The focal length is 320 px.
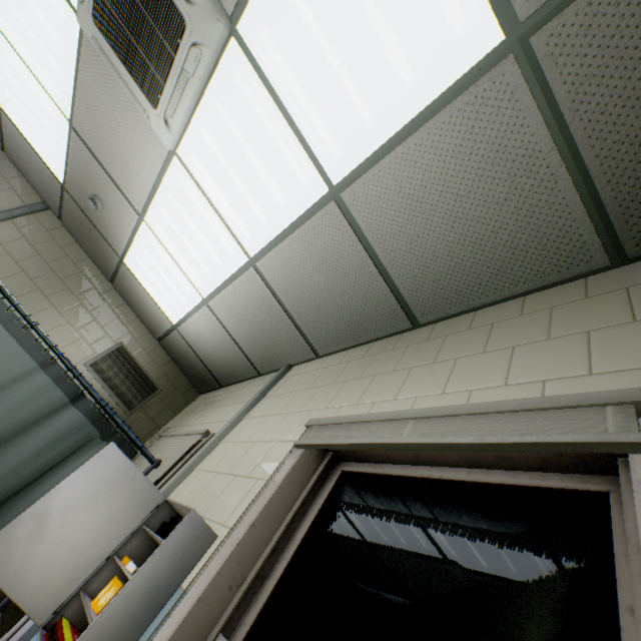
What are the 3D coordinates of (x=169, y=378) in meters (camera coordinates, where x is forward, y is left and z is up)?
(4.59, 2.16, -0.82)

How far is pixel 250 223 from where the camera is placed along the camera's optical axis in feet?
7.84

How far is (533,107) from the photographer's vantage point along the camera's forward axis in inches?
49.1

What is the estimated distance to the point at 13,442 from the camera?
1.48 meters

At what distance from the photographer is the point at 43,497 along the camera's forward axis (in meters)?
1.43

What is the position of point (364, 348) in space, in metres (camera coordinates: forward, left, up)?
(2.38, -0.32, -0.20)

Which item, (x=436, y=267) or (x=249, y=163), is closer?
(x=436, y=267)

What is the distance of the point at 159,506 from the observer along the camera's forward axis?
1.63 m

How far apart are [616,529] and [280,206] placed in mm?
2116

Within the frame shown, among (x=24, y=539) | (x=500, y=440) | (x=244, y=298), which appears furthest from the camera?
(x=244, y=298)

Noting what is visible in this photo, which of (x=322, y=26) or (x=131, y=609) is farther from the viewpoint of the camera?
(x=322, y=26)

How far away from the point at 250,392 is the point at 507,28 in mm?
3050

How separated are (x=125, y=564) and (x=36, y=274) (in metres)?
4.01

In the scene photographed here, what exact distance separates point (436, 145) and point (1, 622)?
165 inches

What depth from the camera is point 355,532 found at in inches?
48.4

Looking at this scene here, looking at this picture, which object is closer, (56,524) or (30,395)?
(56,524)

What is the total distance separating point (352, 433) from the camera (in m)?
1.37

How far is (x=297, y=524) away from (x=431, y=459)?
0.67m

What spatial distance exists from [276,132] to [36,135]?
10.7ft

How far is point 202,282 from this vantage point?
3166mm

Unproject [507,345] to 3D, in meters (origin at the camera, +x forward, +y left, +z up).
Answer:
(1.37, -0.80, -0.10)

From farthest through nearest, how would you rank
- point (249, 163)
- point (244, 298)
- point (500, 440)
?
point (244, 298), point (249, 163), point (500, 440)

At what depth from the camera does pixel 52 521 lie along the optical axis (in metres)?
1.41
